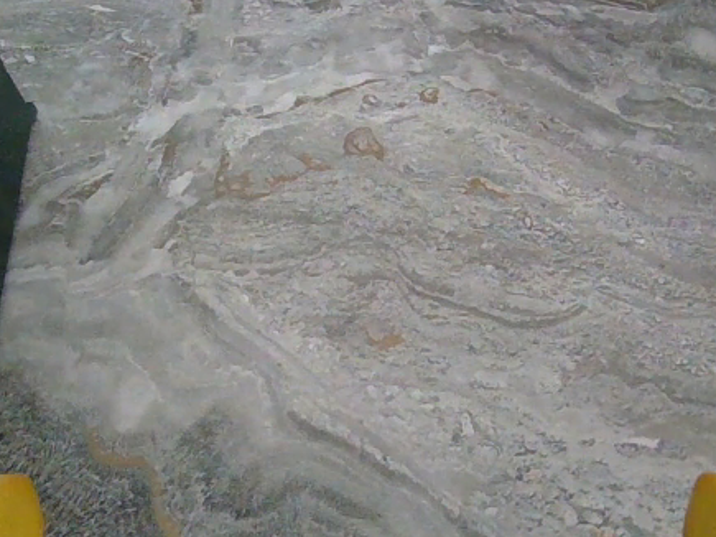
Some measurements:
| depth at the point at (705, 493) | 3.5 in |
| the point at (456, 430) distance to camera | 6.2 in |
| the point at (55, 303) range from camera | 7.1 in |
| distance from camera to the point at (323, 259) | 7.4 in |
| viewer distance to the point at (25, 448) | 6.1 in |
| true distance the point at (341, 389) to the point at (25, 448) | 3.1 in |
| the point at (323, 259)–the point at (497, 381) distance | 2.4 in |
